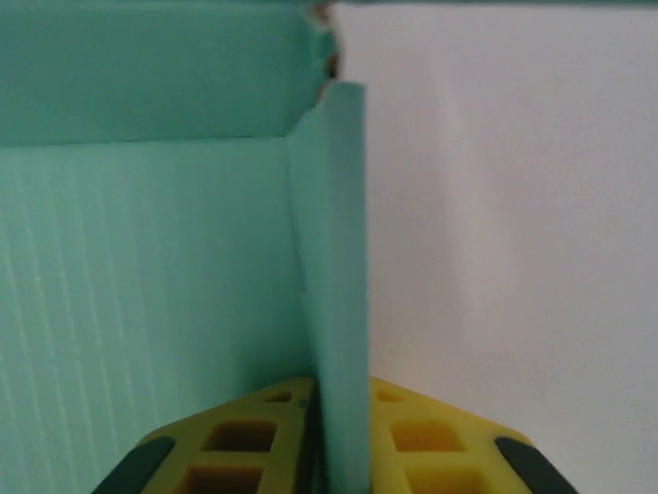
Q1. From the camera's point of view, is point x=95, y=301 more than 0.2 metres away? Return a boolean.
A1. False

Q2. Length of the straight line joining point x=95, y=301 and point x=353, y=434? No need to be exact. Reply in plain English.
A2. approx 0.08 metres

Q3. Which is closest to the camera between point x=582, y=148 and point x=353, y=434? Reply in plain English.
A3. Point x=353, y=434 is closer.

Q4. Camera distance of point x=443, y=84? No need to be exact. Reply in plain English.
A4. It's roughly 0.09 metres from the lens.

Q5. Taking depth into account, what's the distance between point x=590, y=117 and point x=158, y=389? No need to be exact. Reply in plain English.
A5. Close to 0.13 metres.

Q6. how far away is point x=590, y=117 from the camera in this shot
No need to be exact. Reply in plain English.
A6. The depth is 0.10 metres.

